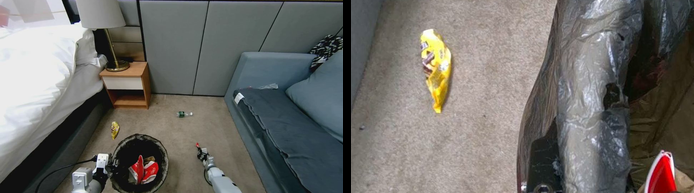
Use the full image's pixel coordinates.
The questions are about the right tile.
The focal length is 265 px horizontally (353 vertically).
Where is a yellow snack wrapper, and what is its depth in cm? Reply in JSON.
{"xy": [436, 69], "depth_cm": 63.3}
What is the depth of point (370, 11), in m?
0.735
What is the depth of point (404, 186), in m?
0.527
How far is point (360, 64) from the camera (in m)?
0.667
